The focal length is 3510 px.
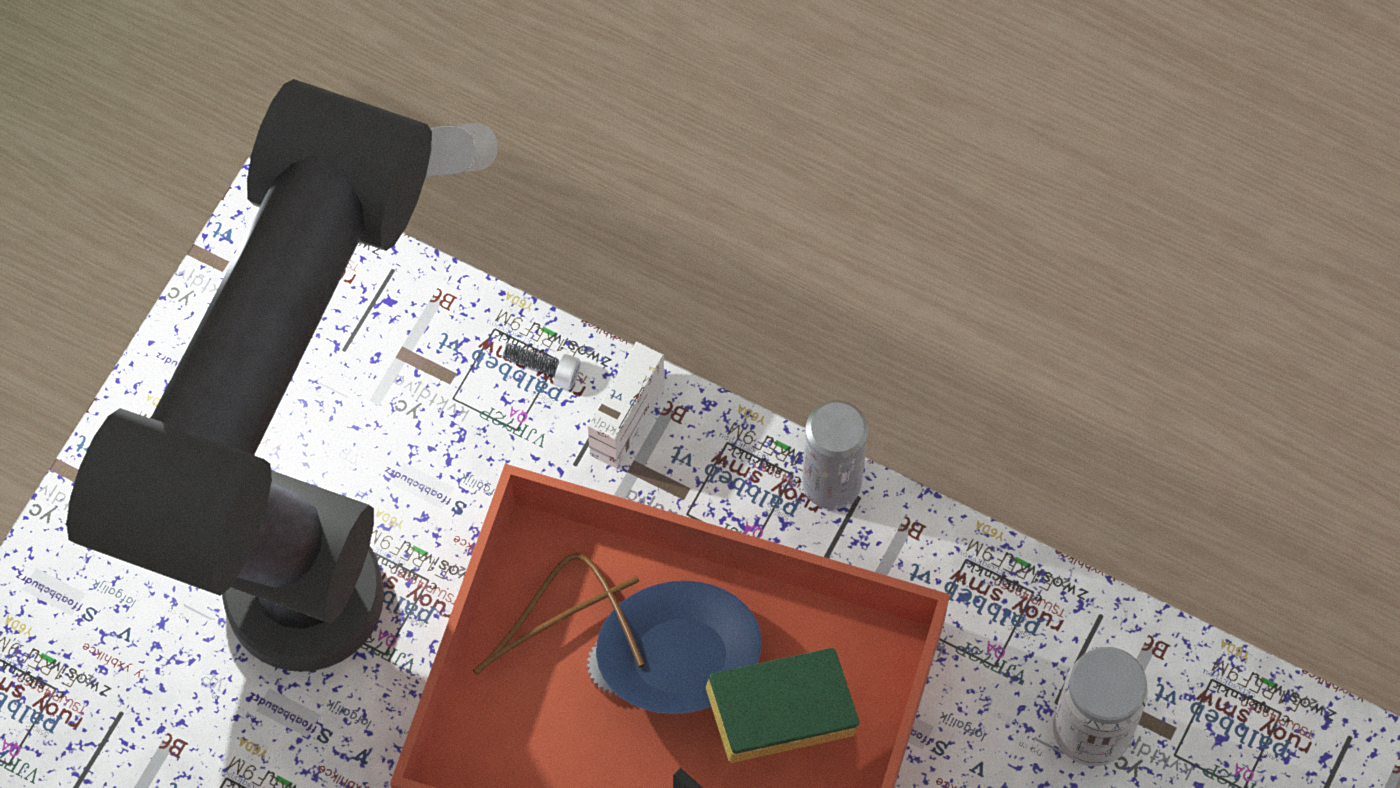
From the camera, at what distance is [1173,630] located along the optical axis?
10.020 ft

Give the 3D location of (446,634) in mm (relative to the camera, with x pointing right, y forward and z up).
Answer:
(-215, 2974, -204)

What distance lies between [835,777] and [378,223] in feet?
2.128

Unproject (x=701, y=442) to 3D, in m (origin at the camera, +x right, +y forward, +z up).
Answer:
(0.001, 3.121, -0.043)

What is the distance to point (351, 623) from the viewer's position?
3.020 metres

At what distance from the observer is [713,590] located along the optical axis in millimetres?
3043

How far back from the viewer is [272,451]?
10.227 feet

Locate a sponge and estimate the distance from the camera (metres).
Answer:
[782, 705], 2.941 metres

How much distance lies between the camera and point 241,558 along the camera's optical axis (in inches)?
100.95

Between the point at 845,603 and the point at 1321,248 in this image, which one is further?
the point at 1321,248

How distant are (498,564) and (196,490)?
0.615 m

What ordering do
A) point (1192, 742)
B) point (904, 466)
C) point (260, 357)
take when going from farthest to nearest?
point (904, 466) > point (1192, 742) > point (260, 357)

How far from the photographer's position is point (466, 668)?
3.038 meters

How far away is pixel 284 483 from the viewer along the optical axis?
9.550 ft

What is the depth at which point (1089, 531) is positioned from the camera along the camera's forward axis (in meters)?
3.905

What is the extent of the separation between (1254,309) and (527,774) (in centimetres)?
134.1

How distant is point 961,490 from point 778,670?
1.002 metres

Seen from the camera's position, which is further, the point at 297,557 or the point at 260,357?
the point at 297,557
